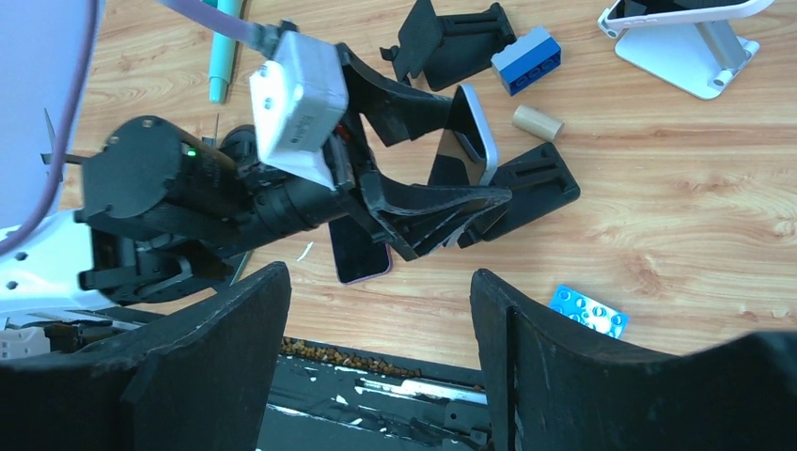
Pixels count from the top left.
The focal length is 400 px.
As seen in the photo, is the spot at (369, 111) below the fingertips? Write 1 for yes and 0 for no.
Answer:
0
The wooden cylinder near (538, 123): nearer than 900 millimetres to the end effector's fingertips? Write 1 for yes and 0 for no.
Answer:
1
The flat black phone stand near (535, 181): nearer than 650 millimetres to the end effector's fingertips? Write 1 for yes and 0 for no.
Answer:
1
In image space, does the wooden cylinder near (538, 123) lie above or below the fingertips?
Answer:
above
